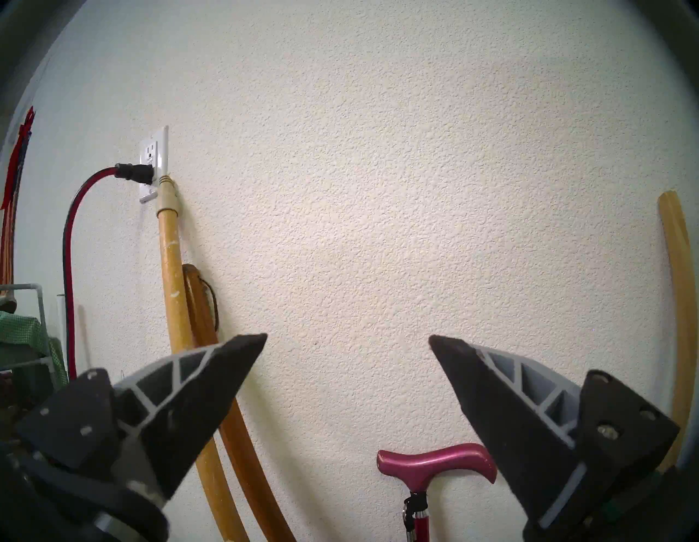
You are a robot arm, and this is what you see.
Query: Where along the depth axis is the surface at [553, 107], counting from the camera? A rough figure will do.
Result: 0.22 m
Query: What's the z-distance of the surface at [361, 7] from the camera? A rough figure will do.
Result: 0.28 m
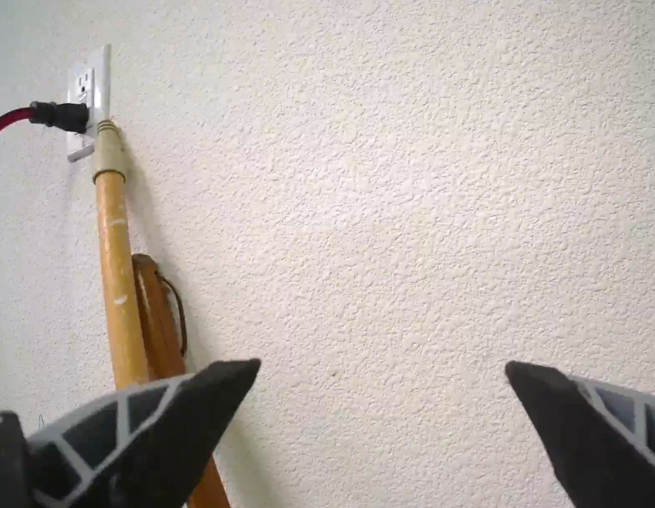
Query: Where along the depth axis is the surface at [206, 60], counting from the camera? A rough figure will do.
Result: 0.35 m
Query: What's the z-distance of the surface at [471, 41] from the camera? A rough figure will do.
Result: 0.26 m
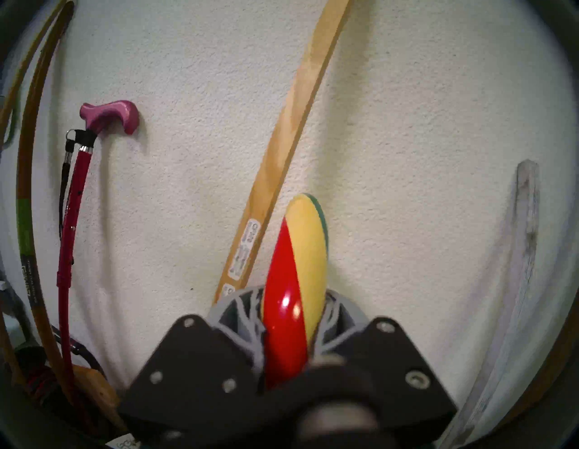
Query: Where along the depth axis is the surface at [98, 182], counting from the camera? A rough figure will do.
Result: 0.29 m
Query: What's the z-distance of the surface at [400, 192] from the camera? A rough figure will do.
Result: 0.22 m
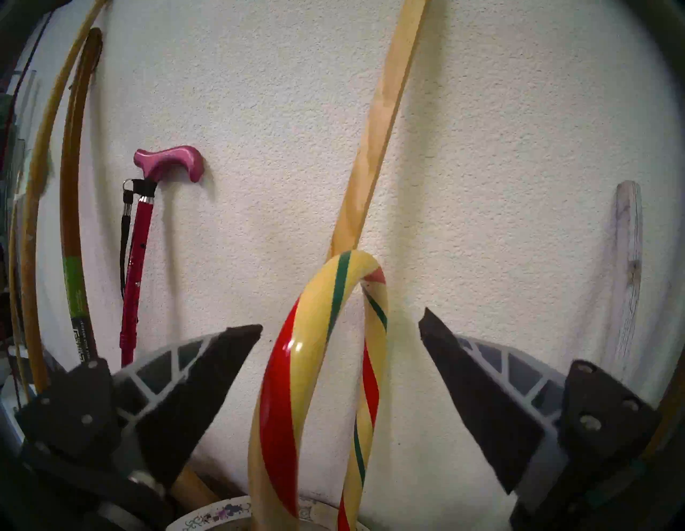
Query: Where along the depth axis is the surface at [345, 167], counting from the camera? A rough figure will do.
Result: 0.26 m
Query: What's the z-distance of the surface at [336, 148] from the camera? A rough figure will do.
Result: 0.26 m
